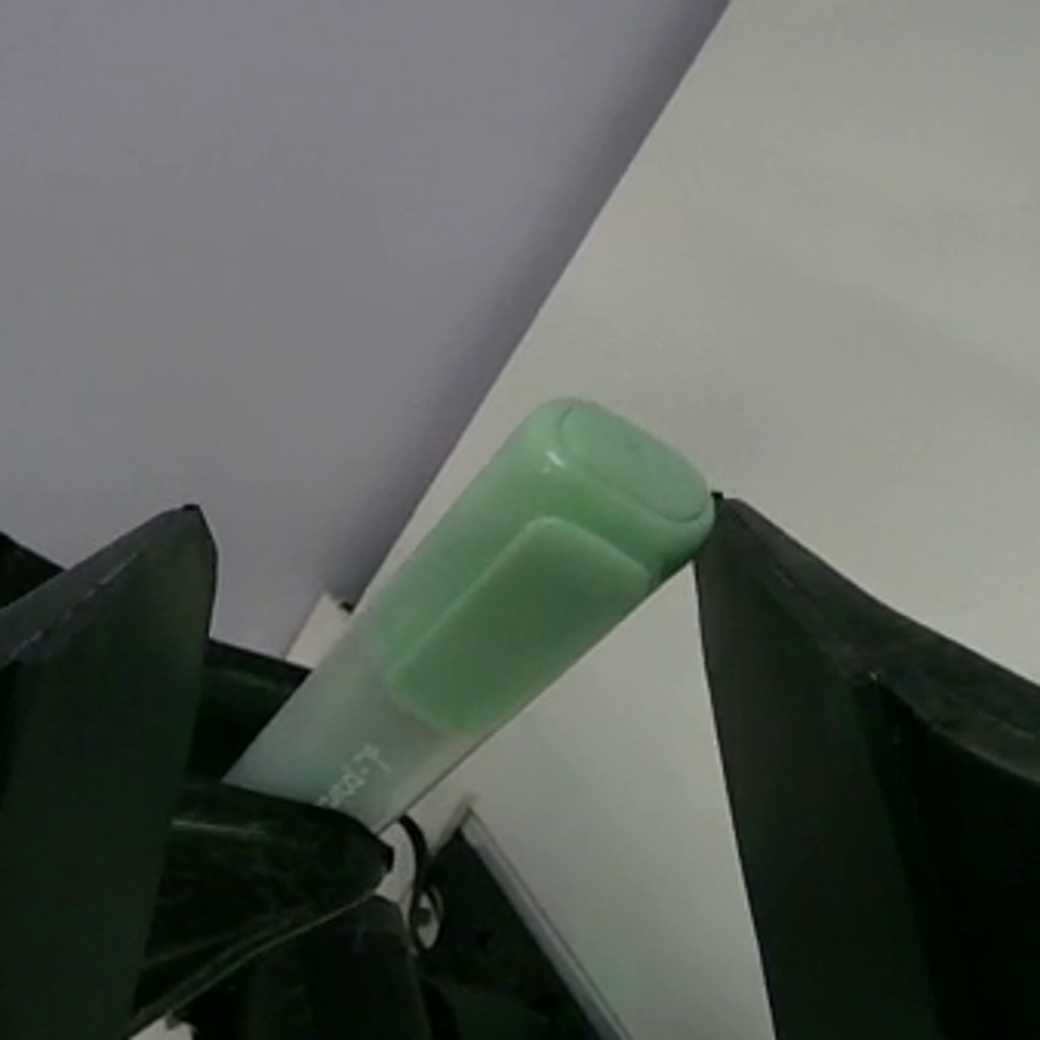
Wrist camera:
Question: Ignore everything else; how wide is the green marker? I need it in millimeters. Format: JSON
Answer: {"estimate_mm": 21}

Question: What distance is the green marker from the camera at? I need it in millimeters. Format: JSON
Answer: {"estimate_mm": 121}

